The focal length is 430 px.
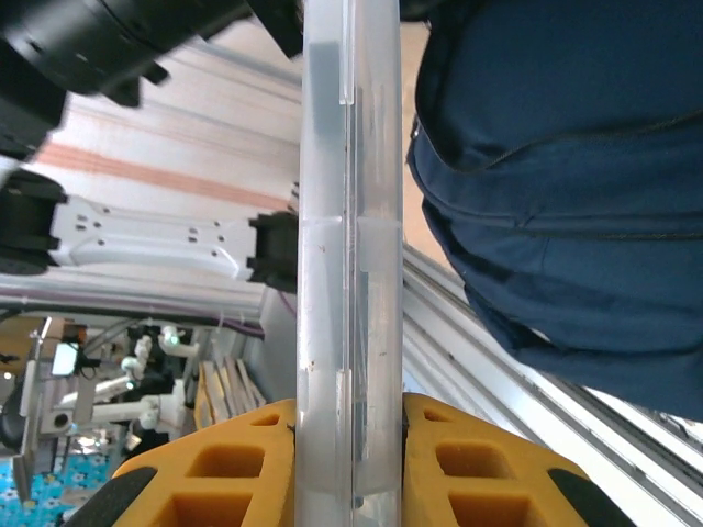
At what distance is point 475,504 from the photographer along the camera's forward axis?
58mm

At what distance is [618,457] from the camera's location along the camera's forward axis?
271mm

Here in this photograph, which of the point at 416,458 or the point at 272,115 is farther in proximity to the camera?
the point at 272,115

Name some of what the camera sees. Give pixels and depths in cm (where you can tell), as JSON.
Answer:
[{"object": "backpack", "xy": [571, 165]}, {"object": "pencil case", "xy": [346, 220], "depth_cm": 8.1}]

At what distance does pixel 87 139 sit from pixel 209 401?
52.3 cm

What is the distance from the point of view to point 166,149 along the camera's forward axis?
734 mm

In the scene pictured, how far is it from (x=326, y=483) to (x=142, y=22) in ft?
0.557

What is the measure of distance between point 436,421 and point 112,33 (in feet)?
0.579

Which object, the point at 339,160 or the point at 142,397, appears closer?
the point at 339,160

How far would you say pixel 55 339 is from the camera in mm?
715

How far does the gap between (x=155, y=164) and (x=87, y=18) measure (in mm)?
633

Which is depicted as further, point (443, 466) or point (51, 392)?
point (51, 392)

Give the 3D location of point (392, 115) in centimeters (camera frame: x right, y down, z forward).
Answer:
(0.8, -3.0, 8.7)

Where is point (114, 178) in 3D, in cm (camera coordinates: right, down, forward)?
(-40.2, -14.2, 71.8)

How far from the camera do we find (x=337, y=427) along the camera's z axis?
7.6 centimetres

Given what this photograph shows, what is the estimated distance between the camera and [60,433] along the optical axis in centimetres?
81.0

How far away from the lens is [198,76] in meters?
0.710

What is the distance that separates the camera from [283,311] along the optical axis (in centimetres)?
80.7
